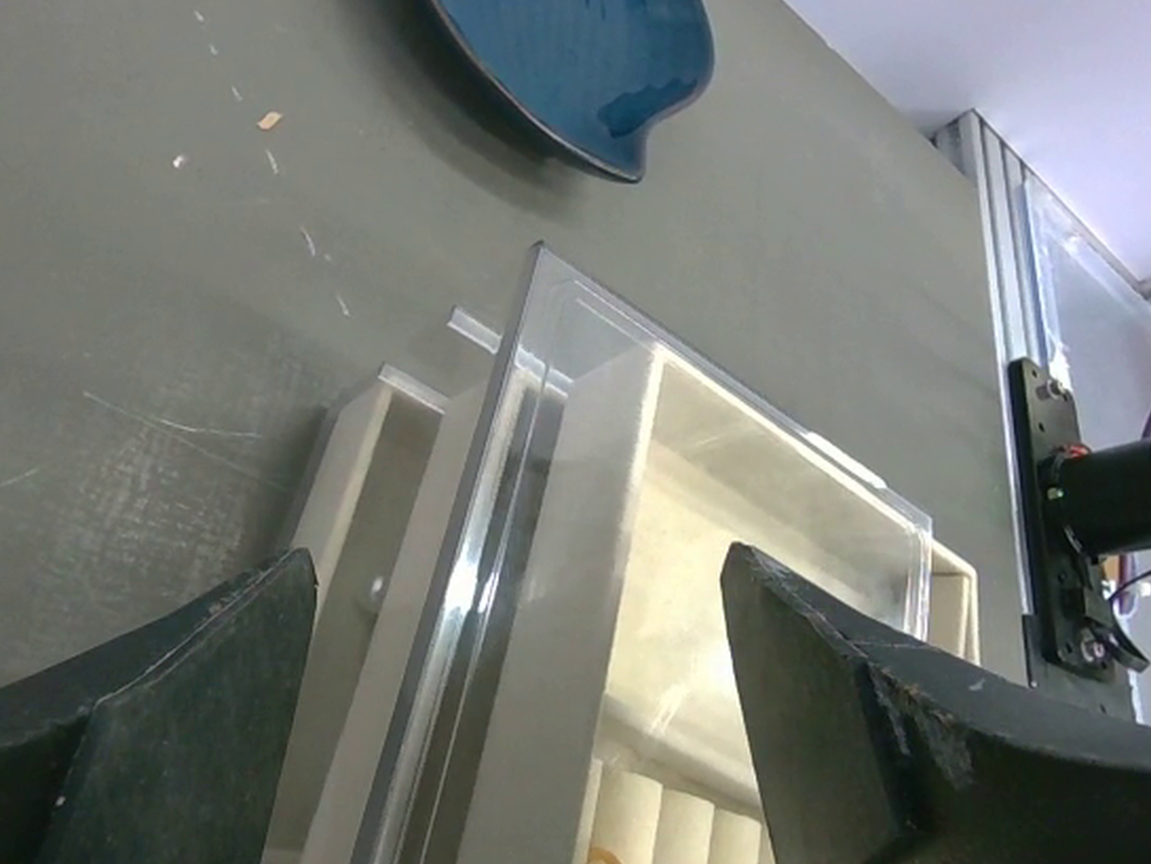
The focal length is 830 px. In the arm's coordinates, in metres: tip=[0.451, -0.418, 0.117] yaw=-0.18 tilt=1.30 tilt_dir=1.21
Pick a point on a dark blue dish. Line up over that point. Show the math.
Dark blue dish: at (594, 41)
Spot straight below the gripper: (327, 643)
Error right in the image ≈ 0.087 m
Error up in the image ≈ 0.259 m
Image right, in the arm's axes = (cos(yaw), sin(yaw)) = (cos(-0.18), sin(-0.18)) = (0.984, -0.179)
Image up, in the arm's axes = (-sin(yaw), cos(yaw)) = (0.179, 0.984)
Move = error right · image right + error up · image up = 0.087 · (0.984, -0.179) + 0.259 · (0.179, 0.984) = (0.132, 0.239) m
Goal = tip + move = (0.451, -0.418) + (0.132, 0.239) = (0.583, -0.179) m
Distance to move = √(0.132² + 0.239²) = 0.273 m
Lined up before moving (within 0.02 m)? 0.273 ≥ 0.02, so no
